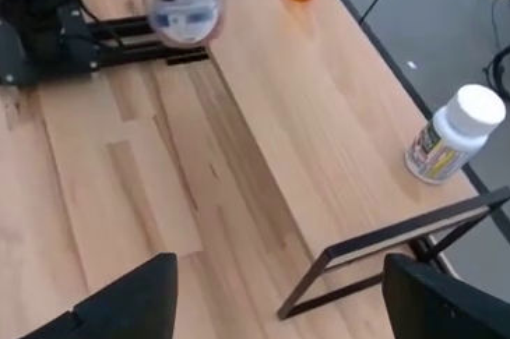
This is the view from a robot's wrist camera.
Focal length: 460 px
Query: Give me the range from the camera to the white cap at pixel (x=477, y=110).
Result: The white cap at pixel (x=477, y=110) sits about 37.8 cm away.
Query: Give me the range from the camera to the white bottle at pixel (x=452, y=138).
Result: The white bottle at pixel (x=452, y=138) sits about 39.8 cm away.
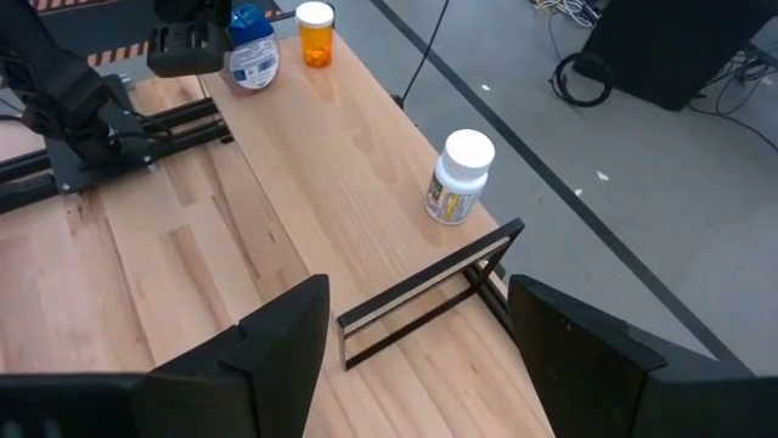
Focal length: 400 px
Query: Give me the range from the camera to the white bottle.
Result: The white bottle sits about 34.9 cm away.
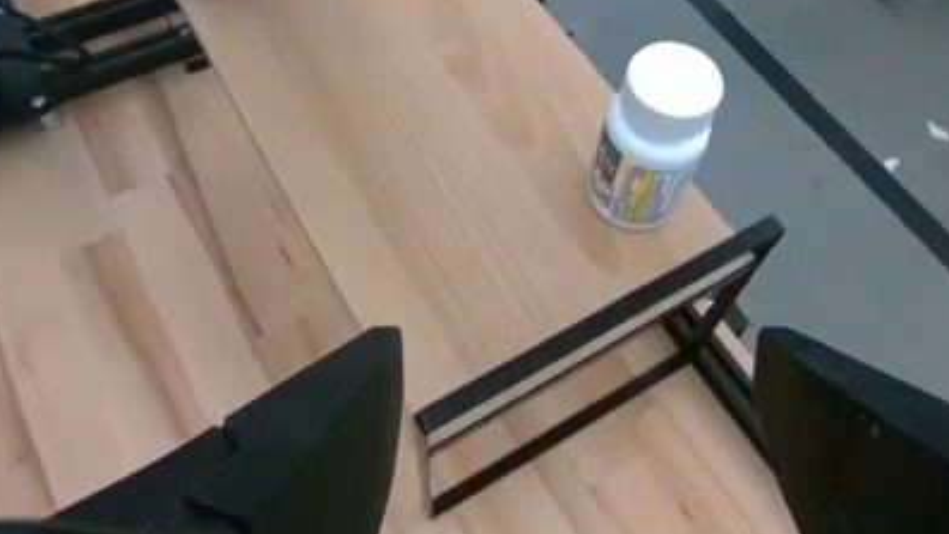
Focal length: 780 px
Query: Give me the range from the camera to the white cap at pixel (x=672, y=89).
Result: The white cap at pixel (x=672, y=89) sits about 34.4 cm away.
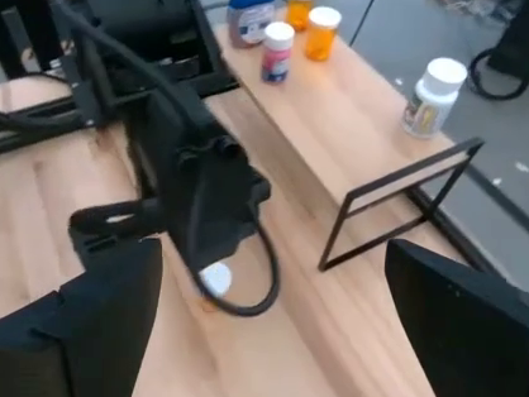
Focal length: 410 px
Query: Give me the range from the camera to the white cap at pixel (x=447, y=72).
Result: The white cap at pixel (x=447, y=72) sits about 48.3 cm away.
